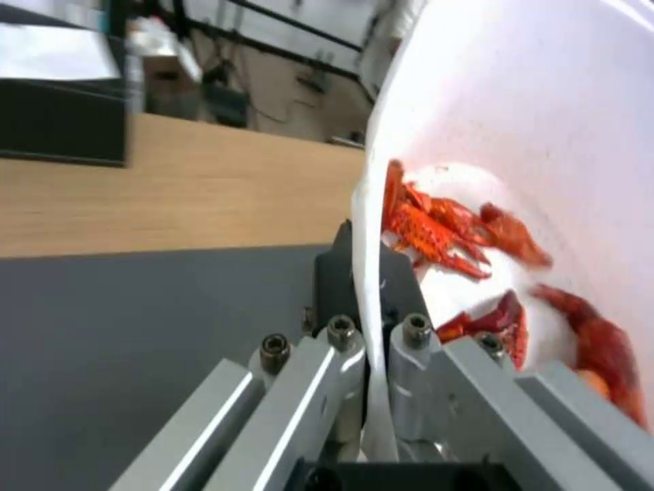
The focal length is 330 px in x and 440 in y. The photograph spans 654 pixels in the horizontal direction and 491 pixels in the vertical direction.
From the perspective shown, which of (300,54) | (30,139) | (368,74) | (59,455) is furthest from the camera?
(300,54)

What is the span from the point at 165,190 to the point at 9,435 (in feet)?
0.954

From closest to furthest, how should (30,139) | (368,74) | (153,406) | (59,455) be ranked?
(59,455)
(153,406)
(30,139)
(368,74)

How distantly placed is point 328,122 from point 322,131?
162mm

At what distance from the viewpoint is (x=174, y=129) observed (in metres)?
0.584

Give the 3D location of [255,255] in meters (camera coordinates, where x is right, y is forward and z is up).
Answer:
(-0.109, 0.508, -0.010)

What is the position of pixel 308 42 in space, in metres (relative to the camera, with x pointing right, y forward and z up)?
(-0.165, 3.019, 1.401)

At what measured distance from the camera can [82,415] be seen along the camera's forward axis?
306 millimetres

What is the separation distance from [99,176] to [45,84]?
4.14 inches

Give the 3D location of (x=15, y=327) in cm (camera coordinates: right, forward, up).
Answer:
(-30.7, 32.1, -6.0)

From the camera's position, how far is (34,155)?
41.9 cm

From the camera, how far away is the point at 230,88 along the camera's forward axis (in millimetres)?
2185

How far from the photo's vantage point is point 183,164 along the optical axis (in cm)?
54.9

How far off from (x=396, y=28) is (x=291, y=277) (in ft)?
5.847

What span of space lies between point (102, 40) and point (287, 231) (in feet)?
1.103

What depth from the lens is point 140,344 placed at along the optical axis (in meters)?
0.363

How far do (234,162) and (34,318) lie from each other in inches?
13.75

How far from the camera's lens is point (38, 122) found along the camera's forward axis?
398 mm

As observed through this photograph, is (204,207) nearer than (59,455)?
No

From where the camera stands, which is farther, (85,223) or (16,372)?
(85,223)

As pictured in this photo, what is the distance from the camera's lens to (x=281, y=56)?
3.014m

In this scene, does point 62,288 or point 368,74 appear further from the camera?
point 368,74

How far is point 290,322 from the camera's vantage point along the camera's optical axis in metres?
0.472
